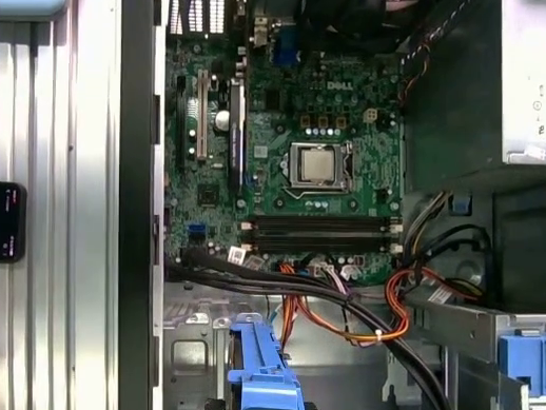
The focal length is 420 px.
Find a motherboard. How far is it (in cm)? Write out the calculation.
Pixel: (283, 142)
Edge pixels: (282, 260), (285, 34)
Apparent span = sqrt((285 - 282)**2 + (260 - 34)**2) = 226 px
Real span ~ 21.4 cm
Distance = focal length * real span / apparent span = 420 * 21.4 / 226 = 39.8 cm
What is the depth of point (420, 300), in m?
0.374
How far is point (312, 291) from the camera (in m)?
0.353
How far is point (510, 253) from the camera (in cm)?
41.3
